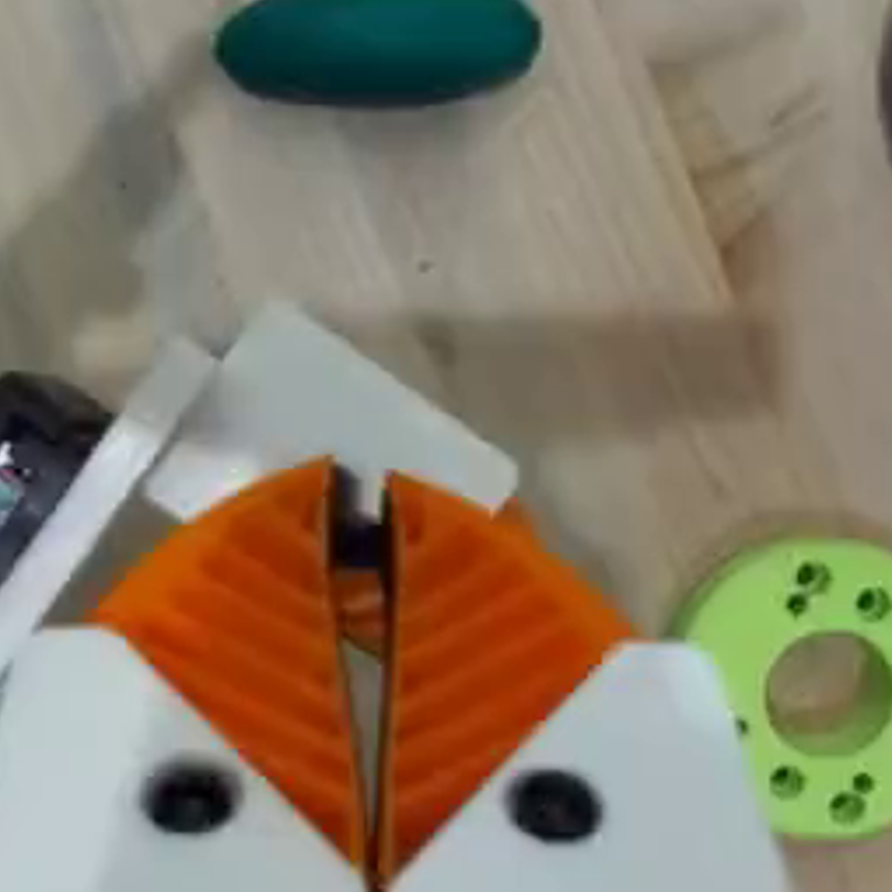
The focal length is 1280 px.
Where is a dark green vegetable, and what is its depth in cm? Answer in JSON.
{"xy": [397, 40], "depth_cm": 34.6}
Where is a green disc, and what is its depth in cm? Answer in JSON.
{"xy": [848, 774], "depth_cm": 36.8}
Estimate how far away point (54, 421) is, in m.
0.199
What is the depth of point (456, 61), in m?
0.350
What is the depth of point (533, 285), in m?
0.378
